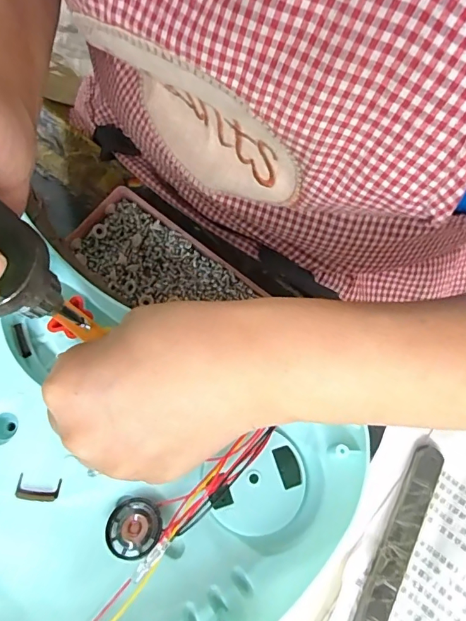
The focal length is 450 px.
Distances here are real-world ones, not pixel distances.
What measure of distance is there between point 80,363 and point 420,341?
13.0 centimetres

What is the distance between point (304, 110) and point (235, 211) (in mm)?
124

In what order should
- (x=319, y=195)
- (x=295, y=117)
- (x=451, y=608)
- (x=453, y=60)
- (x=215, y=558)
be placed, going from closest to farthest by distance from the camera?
(x=453, y=60) < (x=295, y=117) < (x=319, y=195) < (x=215, y=558) < (x=451, y=608)

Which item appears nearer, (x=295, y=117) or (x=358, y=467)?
(x=295, y=117)

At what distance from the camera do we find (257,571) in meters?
0.212

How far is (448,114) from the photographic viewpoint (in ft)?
0.457

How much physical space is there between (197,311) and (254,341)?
29 millimetres

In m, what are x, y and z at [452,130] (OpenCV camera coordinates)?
(0.070, -0.058, 0.143)

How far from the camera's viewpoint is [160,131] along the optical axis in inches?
9.92

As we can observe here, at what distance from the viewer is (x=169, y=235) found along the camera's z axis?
0.311 meters

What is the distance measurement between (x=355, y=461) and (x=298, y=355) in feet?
0.278

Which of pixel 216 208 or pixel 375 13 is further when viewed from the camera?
pixel 216 208

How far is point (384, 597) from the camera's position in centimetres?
25.1

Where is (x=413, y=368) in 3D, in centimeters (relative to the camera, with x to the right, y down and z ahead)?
(6.6, 2.1, 16.4)

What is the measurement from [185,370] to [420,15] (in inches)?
5.28

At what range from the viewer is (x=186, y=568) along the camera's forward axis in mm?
221

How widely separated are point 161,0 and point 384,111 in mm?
89

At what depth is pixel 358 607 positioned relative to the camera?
0.823 ft

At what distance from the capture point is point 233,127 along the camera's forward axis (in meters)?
0.206

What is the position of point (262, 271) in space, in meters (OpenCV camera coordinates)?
(0.021, -0.028, 0.315)

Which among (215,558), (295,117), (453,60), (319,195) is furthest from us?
(215,558)

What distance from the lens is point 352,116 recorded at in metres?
0.153
